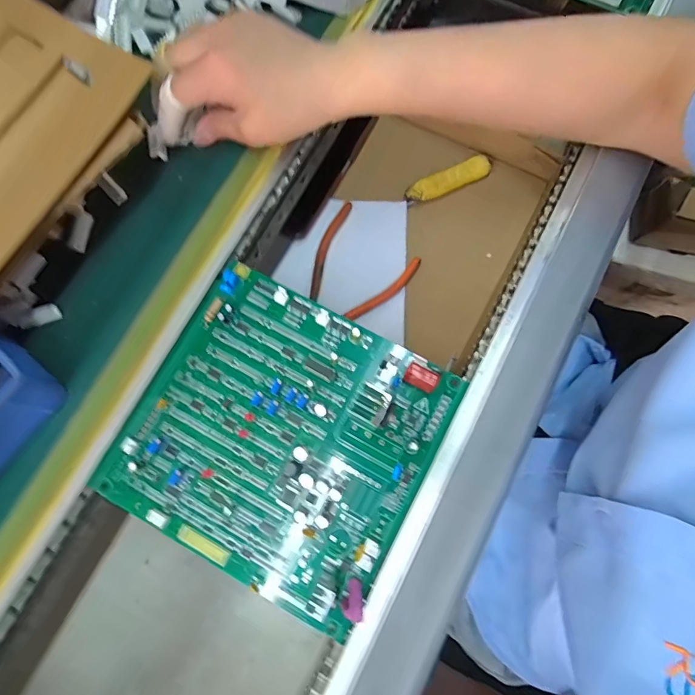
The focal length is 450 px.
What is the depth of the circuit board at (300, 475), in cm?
28.8
